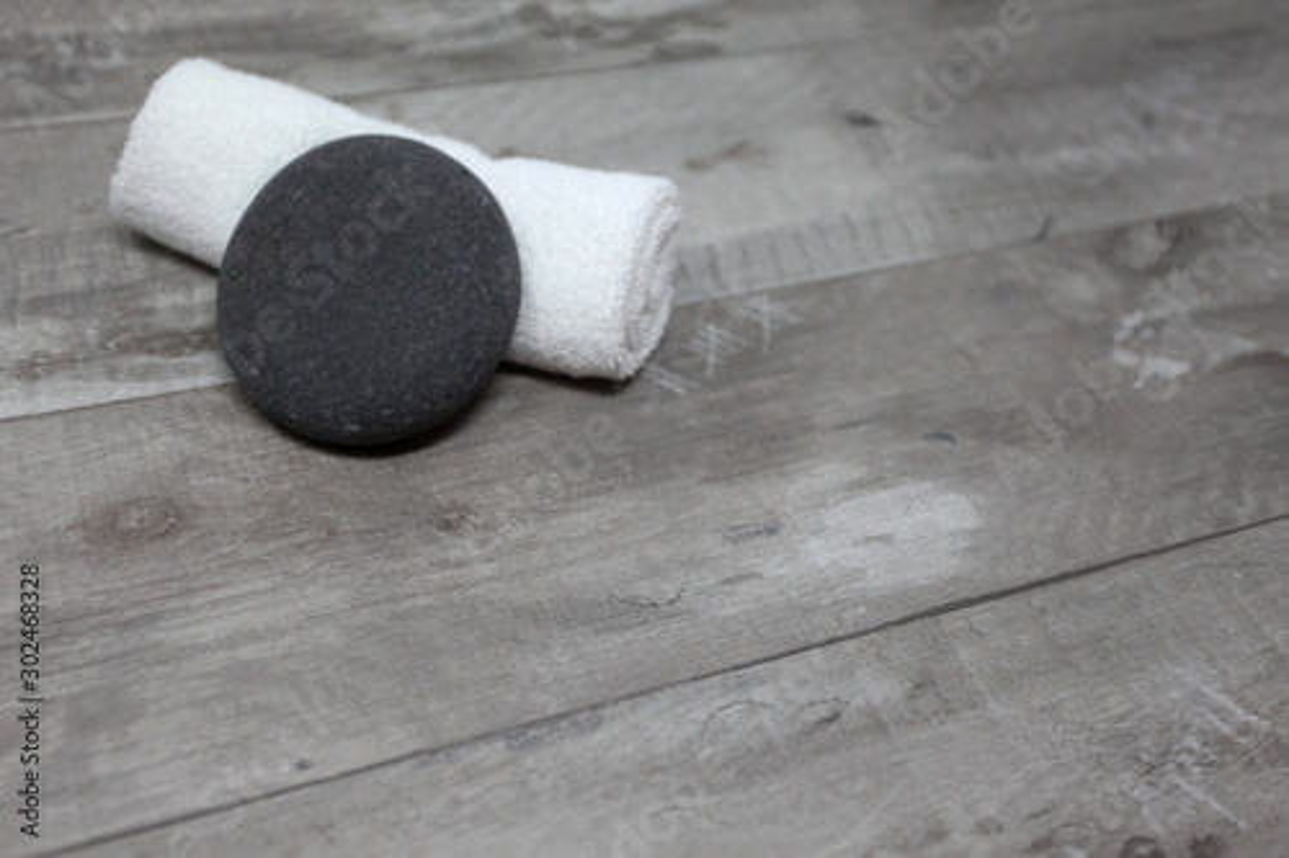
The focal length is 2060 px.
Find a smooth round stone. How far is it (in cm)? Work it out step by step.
Pixel: (367, 292)
Opposite edges: (277, 421), (457, 163)
Size in pixels = √((457 − 277)² + (421 − 163)²) = 315 px
True size ≈ 8.3 cm
Depth = focal length × true size ÷ size in pixels = 2060 × 8.3 ÷ 315 = 54.3 cm
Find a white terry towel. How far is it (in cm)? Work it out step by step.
Pixel: (545, 209)
Opposite edges: (132, 127), (668, 287)
Size in pixels = √((668 − 132)² + (287 − 127)²) = 559 px
True size ≈ 15.5 cm
Depth = focal length × true size ÷ size in pixels = 2060 × 15.5 ÷ 559 = 57.1 cm
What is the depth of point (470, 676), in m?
0.511
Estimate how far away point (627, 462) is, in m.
0.564
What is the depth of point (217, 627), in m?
0.512
